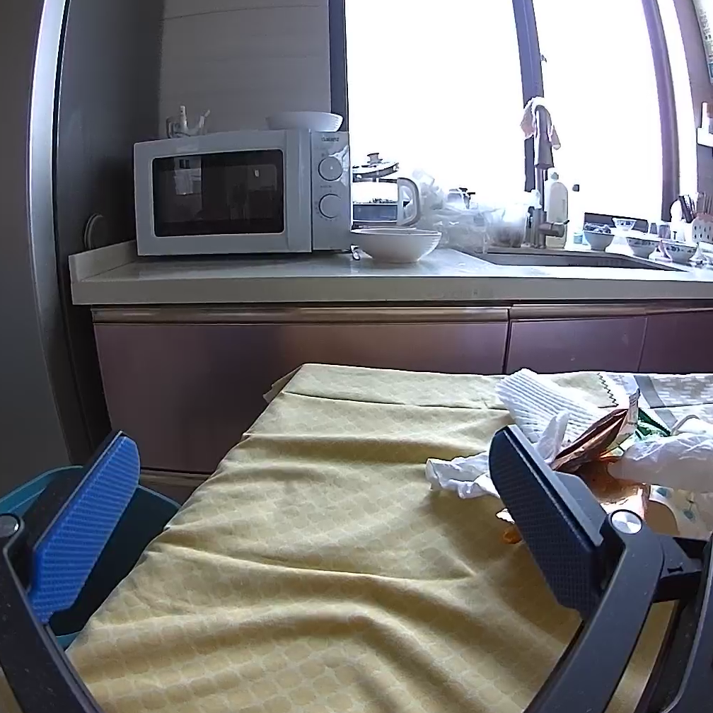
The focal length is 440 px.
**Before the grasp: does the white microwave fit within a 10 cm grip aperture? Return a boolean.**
False

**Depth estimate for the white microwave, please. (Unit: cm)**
Roughly 83.0 cm.

